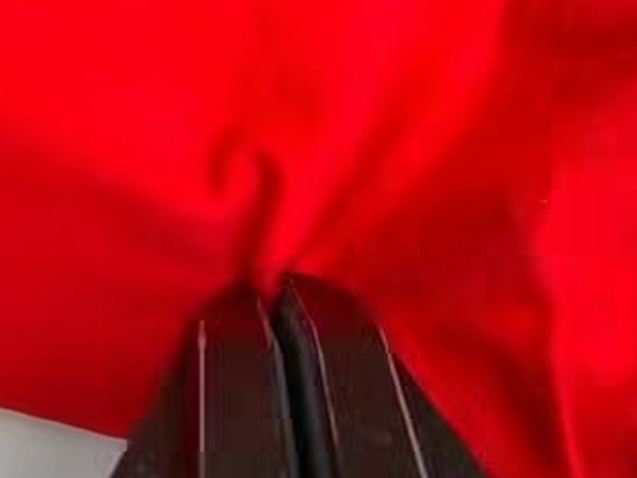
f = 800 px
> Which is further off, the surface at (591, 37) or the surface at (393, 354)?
The surface at (591, 37).
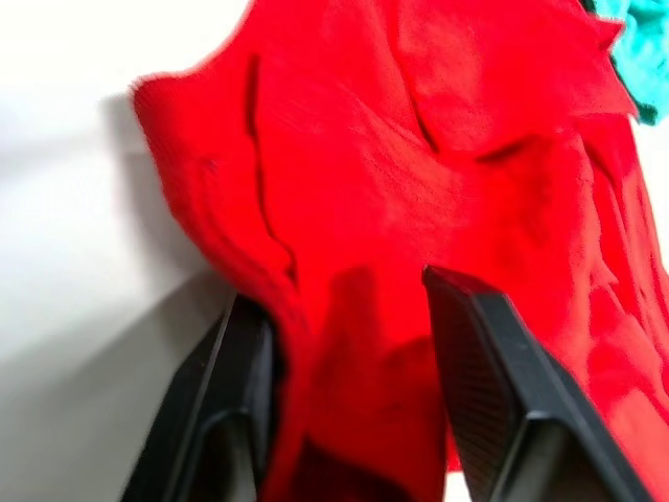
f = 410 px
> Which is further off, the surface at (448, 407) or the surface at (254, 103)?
The surface at (254, 103).
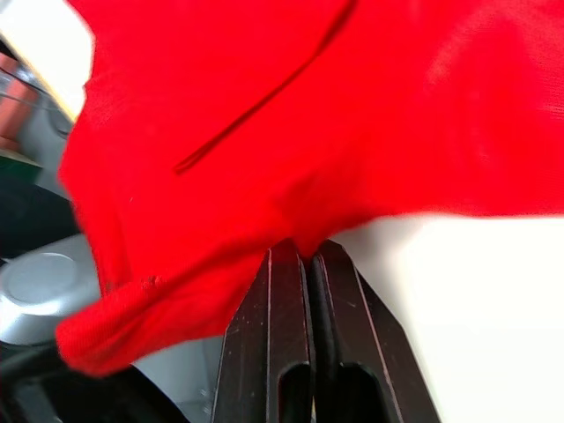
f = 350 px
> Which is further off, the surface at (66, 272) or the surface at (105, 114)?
The surface at (66, 272).
